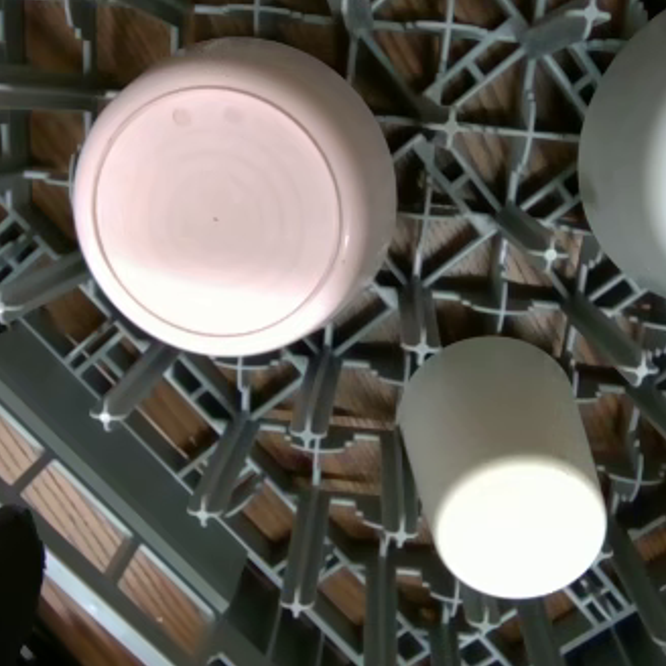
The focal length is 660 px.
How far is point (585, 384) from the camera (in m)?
0.308
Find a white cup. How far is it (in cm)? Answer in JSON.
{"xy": [500, 453], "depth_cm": 21.0}
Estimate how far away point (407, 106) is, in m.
0.276
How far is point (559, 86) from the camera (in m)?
0.266
